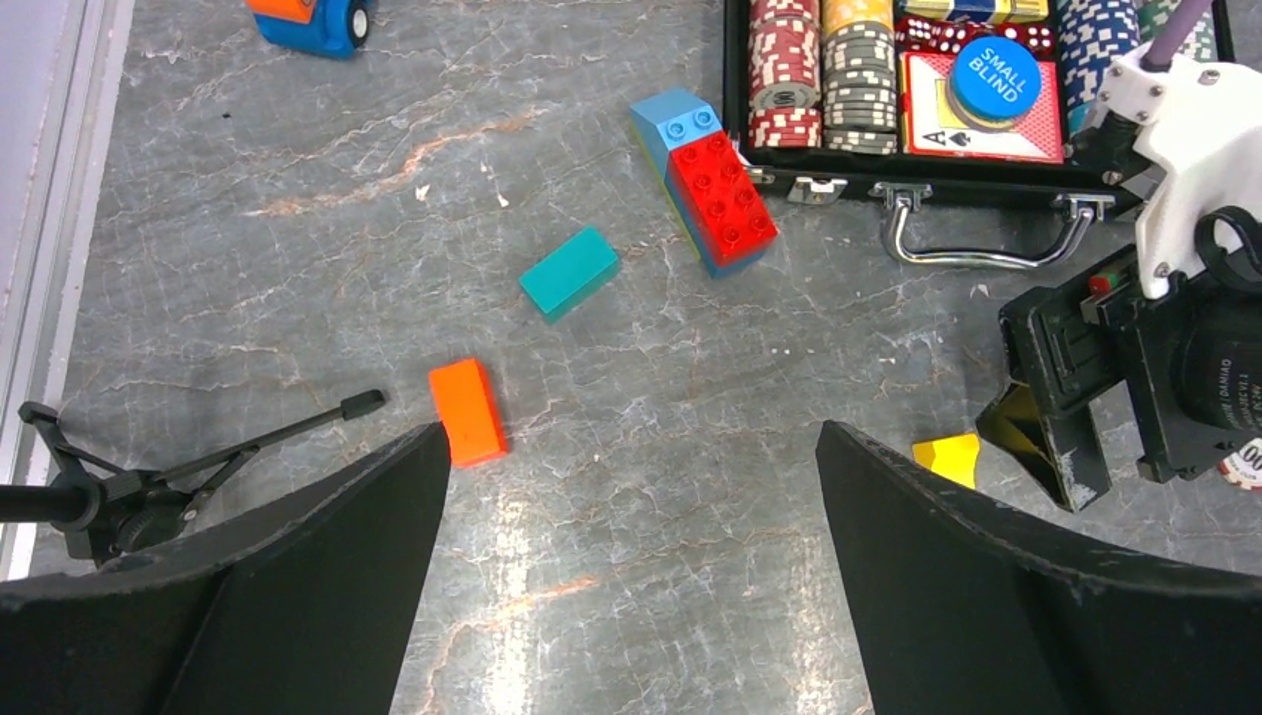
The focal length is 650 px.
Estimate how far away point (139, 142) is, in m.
0.374
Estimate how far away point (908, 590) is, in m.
0.101
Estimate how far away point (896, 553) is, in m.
0.106
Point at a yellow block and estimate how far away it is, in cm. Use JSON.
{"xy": [944, 455], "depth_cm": 33.6}
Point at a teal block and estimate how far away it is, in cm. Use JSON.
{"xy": [567, 276], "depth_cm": 34.4}
